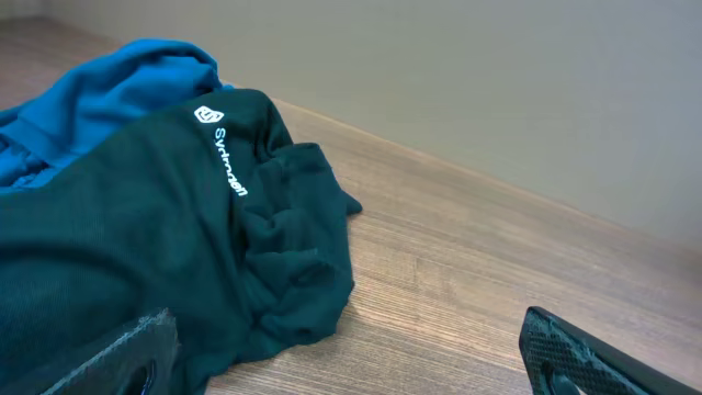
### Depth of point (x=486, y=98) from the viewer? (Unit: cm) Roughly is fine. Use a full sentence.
Seen from the camera, point (x=486, y=98) lies at a depth of 56 cm.

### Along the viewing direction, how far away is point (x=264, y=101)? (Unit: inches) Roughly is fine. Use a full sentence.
Relative to the camera, point (x=264, y=101) sits at a depth of 14 in.

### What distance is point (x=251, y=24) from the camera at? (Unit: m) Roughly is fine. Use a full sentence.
The distance from the camera to point (x=251, y=24) is 0.54 m.

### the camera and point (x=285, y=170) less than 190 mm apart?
no

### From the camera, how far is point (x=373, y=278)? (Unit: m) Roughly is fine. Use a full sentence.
Measured from the camera, point (x=373, y=278) is 0.33 m away.

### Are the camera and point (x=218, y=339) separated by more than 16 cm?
yes

